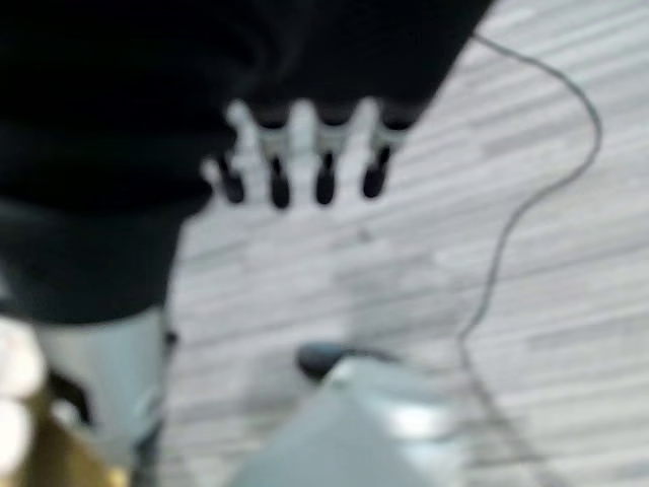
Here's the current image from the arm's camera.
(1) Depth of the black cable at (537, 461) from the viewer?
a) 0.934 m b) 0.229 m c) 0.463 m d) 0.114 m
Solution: c) 0.463 m
